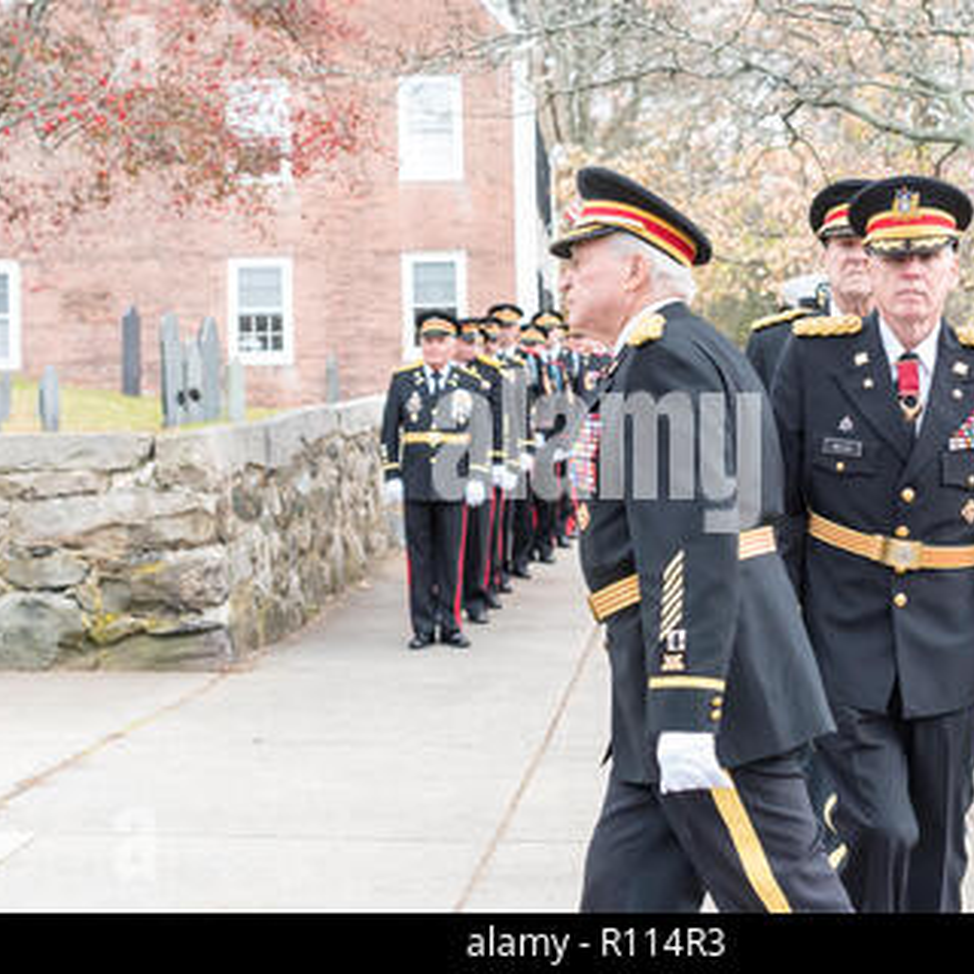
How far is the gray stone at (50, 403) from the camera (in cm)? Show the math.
Edge pixels: (47, 366), (50, 432)
Physical size ≈ 37.7 cm
Size in pixels = √((50 − 47)² + (432 − 366)²) = 66 px
Focal length ≈ 1590 px
Depth = focal length × physical size / size in pixels = 1590 × 37.7 / 66 = 908.2 cm
